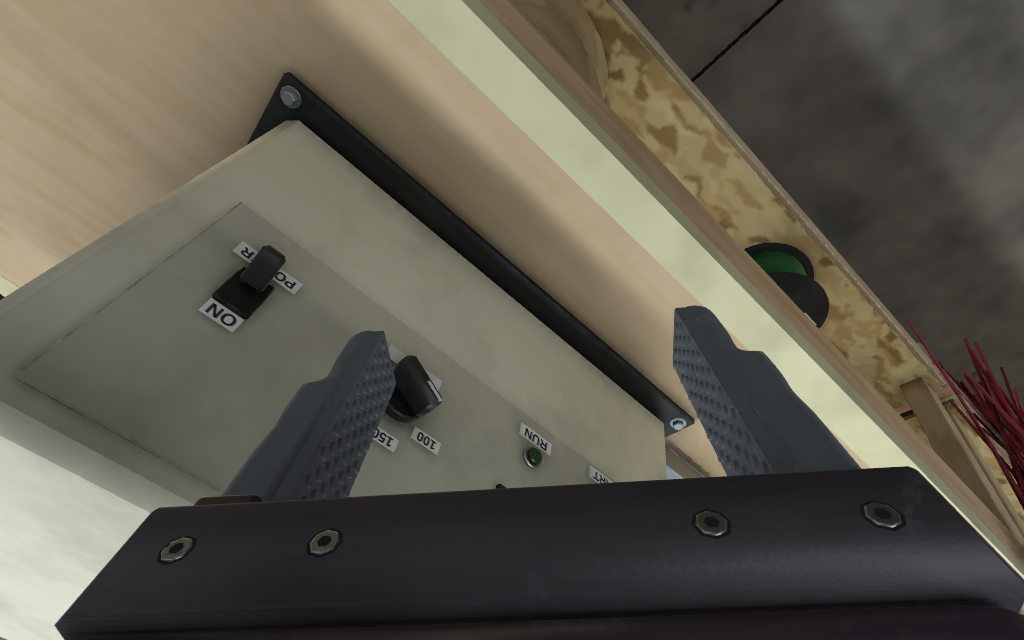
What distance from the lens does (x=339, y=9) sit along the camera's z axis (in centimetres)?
37.6

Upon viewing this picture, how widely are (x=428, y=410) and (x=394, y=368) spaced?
34 millimetres

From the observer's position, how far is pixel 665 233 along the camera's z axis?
43.6cm

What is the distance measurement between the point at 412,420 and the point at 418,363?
0.120 ft

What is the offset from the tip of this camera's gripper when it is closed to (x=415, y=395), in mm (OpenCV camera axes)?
(-64, 37, 154)

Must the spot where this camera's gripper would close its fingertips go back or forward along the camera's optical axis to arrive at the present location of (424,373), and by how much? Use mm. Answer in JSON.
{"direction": "forward", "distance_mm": 154}

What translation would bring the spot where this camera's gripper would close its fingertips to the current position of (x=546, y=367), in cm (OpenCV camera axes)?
(2.5, 3.3, 30.1)

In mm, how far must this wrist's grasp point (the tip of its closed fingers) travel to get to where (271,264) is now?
195

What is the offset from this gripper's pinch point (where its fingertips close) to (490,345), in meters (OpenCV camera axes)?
(-0.023, 0.012, 0.265)

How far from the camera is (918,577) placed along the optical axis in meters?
0.06

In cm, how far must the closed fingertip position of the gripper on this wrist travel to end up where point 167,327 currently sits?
20.3

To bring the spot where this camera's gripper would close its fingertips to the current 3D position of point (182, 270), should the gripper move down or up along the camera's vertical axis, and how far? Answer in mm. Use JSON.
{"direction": "up", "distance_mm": 35}

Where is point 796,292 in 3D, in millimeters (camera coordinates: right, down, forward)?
(571, -55, 1056)

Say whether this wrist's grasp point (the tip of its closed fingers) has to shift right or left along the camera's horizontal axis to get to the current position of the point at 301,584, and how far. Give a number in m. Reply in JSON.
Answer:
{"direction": "left", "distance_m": 0.031}

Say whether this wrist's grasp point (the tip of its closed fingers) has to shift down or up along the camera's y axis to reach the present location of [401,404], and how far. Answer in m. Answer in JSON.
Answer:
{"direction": "down", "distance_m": 0.043}

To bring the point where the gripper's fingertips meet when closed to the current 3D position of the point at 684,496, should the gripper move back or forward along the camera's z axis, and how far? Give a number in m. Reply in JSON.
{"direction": "back", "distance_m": 0.092}

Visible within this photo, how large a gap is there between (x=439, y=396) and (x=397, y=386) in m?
0.03

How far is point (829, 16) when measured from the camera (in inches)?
41.01

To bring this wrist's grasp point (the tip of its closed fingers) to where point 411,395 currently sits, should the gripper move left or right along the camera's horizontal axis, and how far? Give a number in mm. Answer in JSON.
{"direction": "left", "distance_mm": 66}

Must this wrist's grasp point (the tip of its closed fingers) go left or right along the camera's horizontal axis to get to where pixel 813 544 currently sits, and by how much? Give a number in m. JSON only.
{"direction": "right", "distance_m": 0.030}
